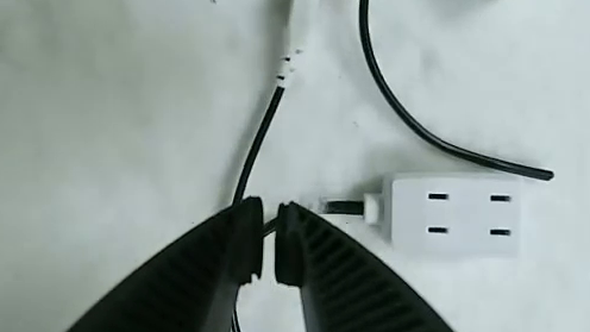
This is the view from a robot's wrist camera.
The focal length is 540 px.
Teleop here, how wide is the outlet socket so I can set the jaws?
about 0.031 m

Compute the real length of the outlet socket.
about 0.054 m

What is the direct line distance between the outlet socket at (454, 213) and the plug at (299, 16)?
about 0.089 m

